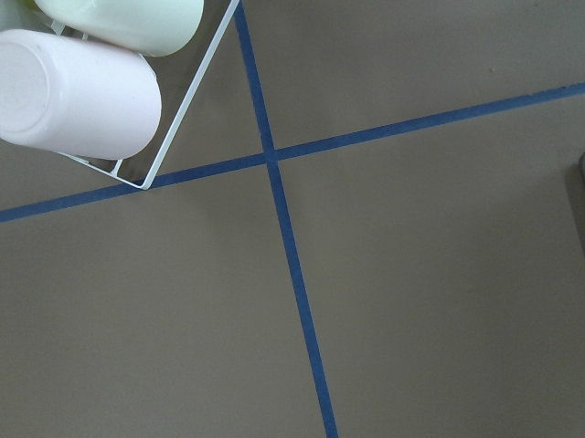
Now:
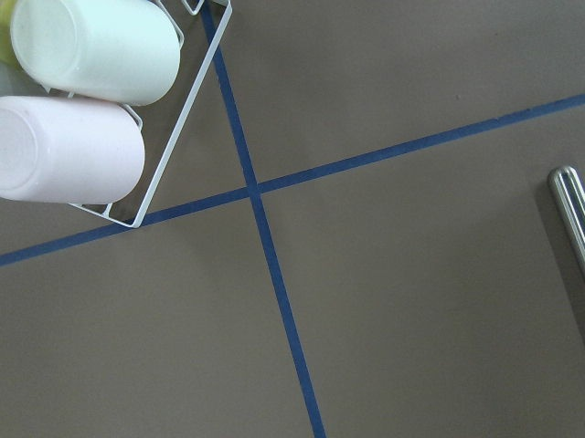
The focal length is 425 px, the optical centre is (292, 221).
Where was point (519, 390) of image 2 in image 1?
[533, 377]
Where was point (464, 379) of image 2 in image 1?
[478, 363]
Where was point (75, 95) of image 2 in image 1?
[89, 37]
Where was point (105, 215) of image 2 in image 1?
[113, 174]
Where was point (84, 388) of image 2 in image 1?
[85, 352]
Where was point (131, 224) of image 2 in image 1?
[140, 185]
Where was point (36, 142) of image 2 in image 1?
[47, 82]
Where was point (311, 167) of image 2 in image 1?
[332, 135]
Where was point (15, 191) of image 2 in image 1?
[21, 134]
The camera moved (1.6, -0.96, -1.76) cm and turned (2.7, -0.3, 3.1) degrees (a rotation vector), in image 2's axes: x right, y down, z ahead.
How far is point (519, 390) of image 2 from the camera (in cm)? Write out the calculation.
Match in image 1: (533, 377)
Lens distortion: small
With the camera's turn undone = (533, 377) rotated by (-2.7, 0.3, -3.1) degrees = (549, 387)
Disparity in x = 549 - 519 = 30 px
Pixels from centre = 549 - 292 = 257 px
Depth = (focal length * move right - pixels from centre * move ahead) / disparity = (425 * 1.6 - 257 * (-1.76)) / 30 = (680 - (-452.32)) / 30 = 1132.32 / 30 = 37.7 cm
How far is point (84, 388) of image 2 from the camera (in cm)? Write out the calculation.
Match in image 1: (85, 352)
Lens distortion: small
With the camera's turn undone = (85, 352) rotated by (-2.7, 0.3, -3.1) degrees = (92, 385)
Disparity in x = 92 - 84 = 8 px, too small to triangulate
Estimated depth ≈ 38.3 cm
